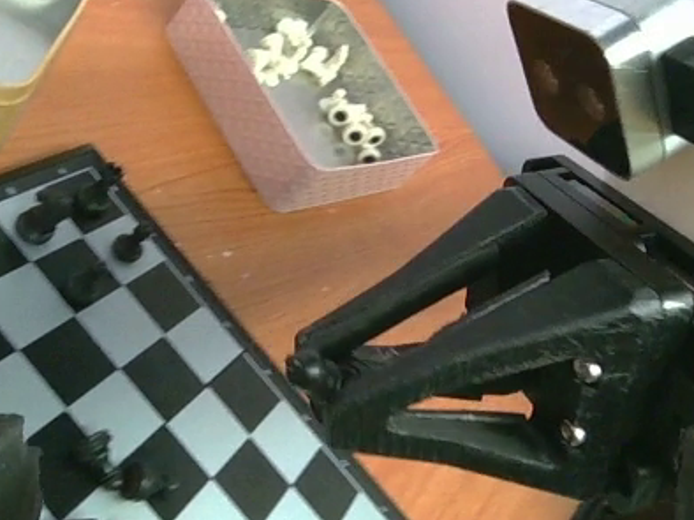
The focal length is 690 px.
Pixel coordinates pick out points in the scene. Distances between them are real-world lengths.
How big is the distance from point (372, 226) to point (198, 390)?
0.239 meters

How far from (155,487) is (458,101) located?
659 mm

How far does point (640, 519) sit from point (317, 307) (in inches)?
10.41

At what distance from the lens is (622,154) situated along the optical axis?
159 millimetres

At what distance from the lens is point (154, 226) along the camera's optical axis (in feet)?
1.230

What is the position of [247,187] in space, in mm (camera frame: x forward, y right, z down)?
(465, -67, -49)

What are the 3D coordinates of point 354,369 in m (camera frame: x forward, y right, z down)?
(0.182, 0.002, 0.028)

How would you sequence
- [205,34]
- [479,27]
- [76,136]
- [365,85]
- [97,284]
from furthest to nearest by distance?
[479,27]
[365,85]
[205,34]
[76,136]
[97,284]

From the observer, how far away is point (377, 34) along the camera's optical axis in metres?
0.740

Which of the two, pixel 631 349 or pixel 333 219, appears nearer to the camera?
pixel 631 349

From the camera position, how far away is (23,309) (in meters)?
0.300

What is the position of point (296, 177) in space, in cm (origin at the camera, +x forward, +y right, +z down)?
(44.8, -3.3, -5.4)

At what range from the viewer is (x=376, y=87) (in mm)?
589

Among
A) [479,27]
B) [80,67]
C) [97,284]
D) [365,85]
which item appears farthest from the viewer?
[479,27]

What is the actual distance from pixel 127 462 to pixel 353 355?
0.155 m

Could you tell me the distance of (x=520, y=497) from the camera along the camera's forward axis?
1.581 ft

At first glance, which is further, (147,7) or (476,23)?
(476,23)

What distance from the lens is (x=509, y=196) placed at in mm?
197

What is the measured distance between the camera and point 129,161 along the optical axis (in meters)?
0.408

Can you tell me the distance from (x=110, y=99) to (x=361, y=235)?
0.205 metres

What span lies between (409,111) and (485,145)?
0.923 ft

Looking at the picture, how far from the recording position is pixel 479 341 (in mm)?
163

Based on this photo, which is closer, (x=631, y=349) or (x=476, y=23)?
(x=631, y=349)
